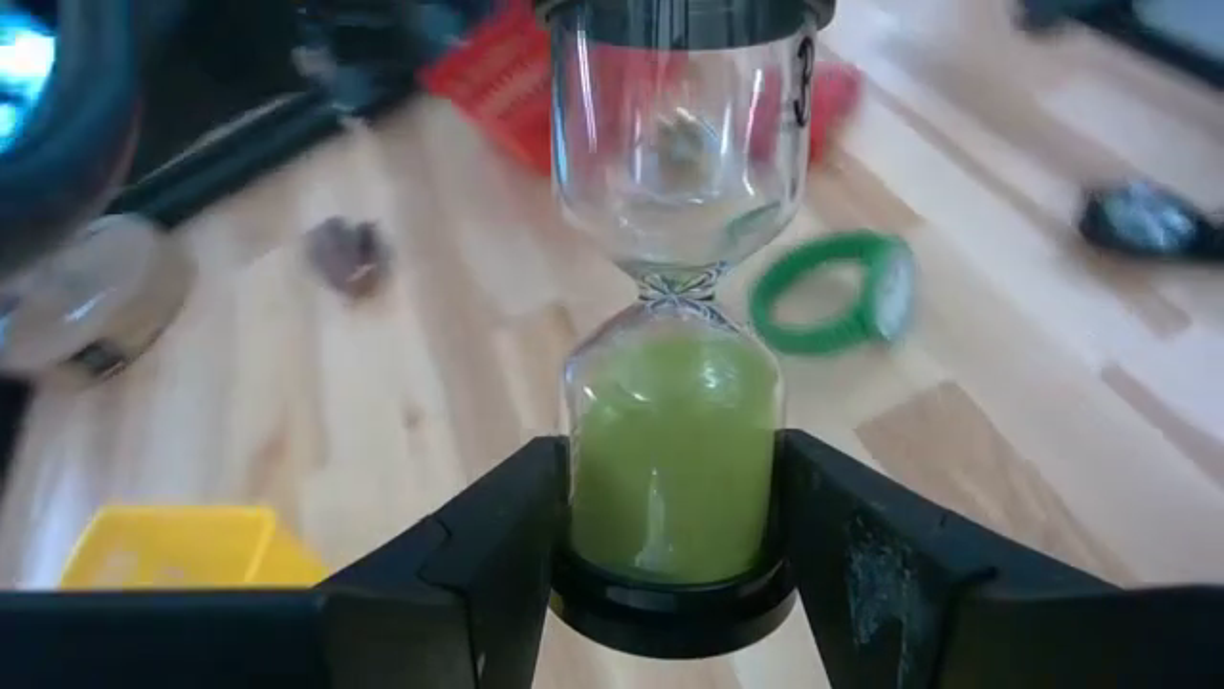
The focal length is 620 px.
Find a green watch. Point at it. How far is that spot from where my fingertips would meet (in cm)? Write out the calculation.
Where the fingertips would meet: pixel (673, 459), depth: about 11.0 cm
Green watch: pixel (876, 314), depth: about 24.9 cm
Ahead = object depth - fingertip depth = 24.9 - 11.0 = 13.9 cm
Right of the fingertips: about 9.5 cm
Down from the fingertips: about -3.3 cm
Distance = sqrt(ahead^2 + right^2 + down^2) = sqrt(13.9^2 + 9.5^2 + (-3.3)^2) = 17.2 cm
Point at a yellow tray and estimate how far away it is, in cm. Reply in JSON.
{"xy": [146, 546], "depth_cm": 30.1}
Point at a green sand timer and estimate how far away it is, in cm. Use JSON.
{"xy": [681, 73], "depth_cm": 8.6}
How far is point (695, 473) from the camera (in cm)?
9.1
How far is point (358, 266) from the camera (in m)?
0.39
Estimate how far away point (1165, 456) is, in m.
0.22
